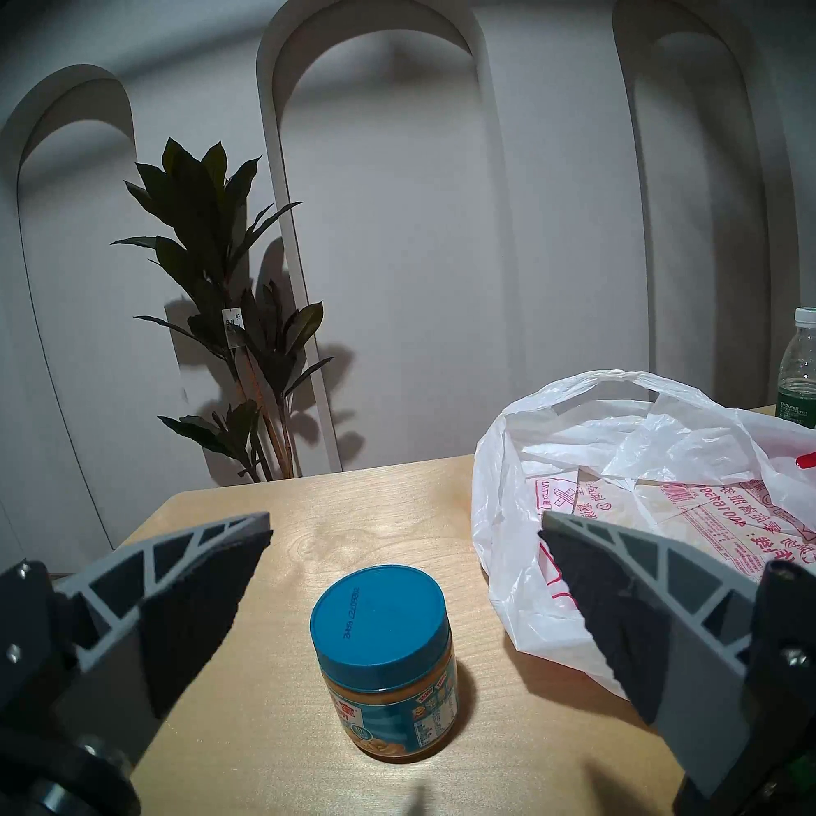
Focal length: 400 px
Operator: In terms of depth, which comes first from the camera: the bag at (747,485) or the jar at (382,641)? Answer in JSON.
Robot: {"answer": "jar"}
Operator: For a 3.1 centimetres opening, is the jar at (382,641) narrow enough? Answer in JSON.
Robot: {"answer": false}
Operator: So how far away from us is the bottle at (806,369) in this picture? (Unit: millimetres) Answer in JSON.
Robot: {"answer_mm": 346}
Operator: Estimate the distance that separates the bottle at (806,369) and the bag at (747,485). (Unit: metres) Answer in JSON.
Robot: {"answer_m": 0.138}
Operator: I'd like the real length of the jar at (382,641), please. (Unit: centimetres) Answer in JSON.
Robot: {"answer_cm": 10.6}
